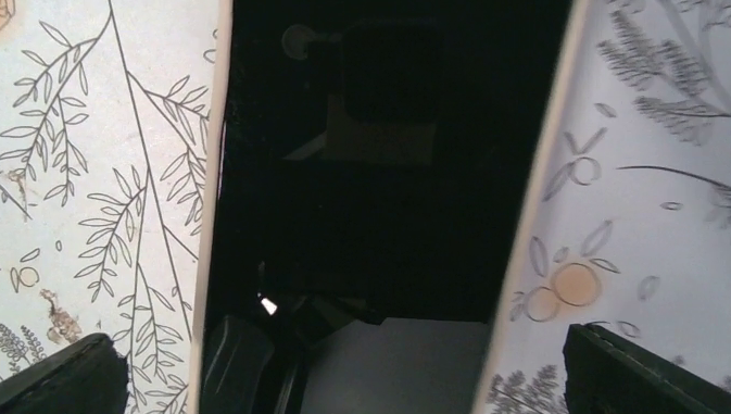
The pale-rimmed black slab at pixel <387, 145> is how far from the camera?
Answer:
Approx. 114 mm.
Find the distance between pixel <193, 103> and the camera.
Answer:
Approx. 112 mm.
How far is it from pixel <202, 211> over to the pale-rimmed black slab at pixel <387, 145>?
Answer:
Approx. 51 mm.
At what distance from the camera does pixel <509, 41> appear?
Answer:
Approx. 108 mm.
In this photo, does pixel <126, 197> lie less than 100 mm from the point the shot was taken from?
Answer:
No.
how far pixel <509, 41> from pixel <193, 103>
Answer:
Approx. 77 mm.
